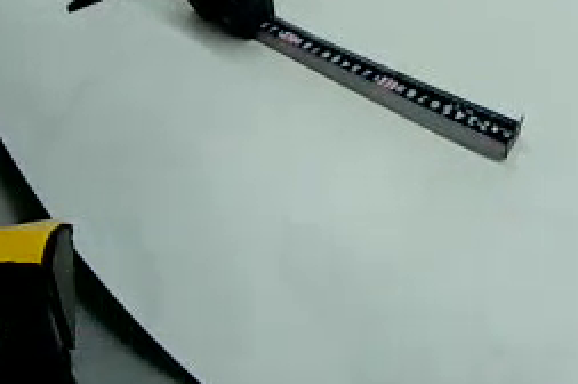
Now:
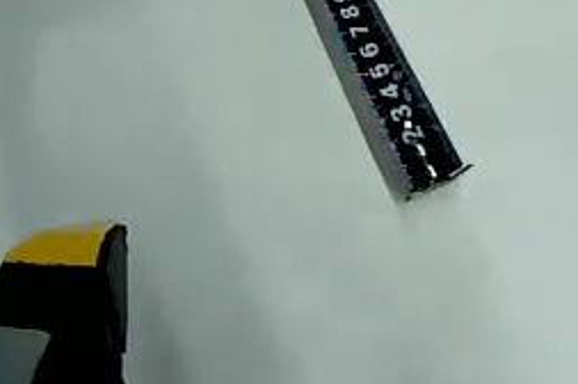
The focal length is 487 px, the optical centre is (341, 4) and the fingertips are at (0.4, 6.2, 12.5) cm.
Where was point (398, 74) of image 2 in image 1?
[457, 105]
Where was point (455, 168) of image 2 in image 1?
[516, 125]
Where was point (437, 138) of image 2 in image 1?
[497, 119]
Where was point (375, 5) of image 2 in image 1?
[420, 82]
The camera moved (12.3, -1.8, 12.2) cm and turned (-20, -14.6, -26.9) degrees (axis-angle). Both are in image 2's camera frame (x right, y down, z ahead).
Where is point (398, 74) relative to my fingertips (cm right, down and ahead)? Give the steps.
Match in image 1: (457, 105)
Lens distortion: small
Corrected for the turn = (457, 105) rotated by (20, 14.6, 26.9) degrees = (566, 14)
Disparity in x = 566 − 398 = 168 px
Pixels from centre = 566 − 341 = 225 px
Depth = (focal length × move right − pixels from centre × move ahead) / disparity = (487 × 12.3 − 225 × 12.2) / 168 = (5990.1 − 2745) / 168 = 3245.1 / 168 = 19.3 cm
Right of the camera = (x − centre x) × depth / focal length = (398 − 341) × 19.3 / 487 = 2.3 cm
Down from the camera = (y − centre y) × depth / focal length = (74 − 4) × 19.3 / 487 = 2.8 cm
Offset = (right, down, depth) − fingertips = (2.3, 2.8, 19.3) − (0.4, 6.2, 12.5) = (1.9, -3.4, 6.8) cm
Between the fingers? no
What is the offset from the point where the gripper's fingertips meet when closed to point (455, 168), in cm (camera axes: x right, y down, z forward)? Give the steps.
Match in image 1: (516, 125)
Lens distortion: large, but it has little effect on this depth
Corrected for the turn = (516, 125) rotated by (20, 14.6, 26.9) degrees = (613, 62)
Disparity in x = 613 − 455 = 158 px
Pixels from centre = 613 − 341 = 272 px
Depth = (focal length × move right − pixels from centre × move ahead) / disparity = (487 × 12.3 − 272 × 12.2) / 158 = (5990.1 − 3318.4) / 158 = 2671.7 / 158 = 16.9 cm
Right of the camera ≈ 4.2 cm
Down from the camera ≈ 6.0 cm
Offset = (right, down, depth) − fingertips = (4.2, 6.0, 16.9) − (0.4, 6.2, 12.5) = (3.8, -0.2, 4.4) cm
Between the fingers? no
